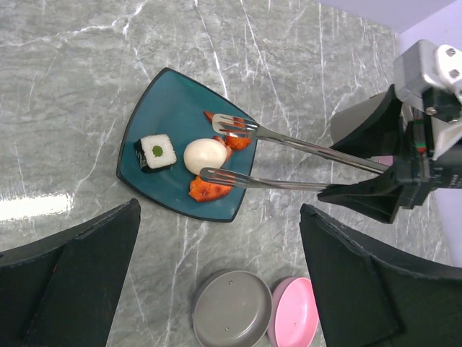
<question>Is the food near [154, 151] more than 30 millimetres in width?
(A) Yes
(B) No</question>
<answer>(A)</answer>
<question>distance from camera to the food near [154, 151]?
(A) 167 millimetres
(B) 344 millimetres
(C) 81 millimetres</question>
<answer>(B)</answer>
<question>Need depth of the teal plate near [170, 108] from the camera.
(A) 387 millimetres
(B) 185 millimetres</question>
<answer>(A)</answer>
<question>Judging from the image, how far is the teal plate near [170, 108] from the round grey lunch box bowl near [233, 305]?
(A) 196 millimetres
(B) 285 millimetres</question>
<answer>(B)</answer>
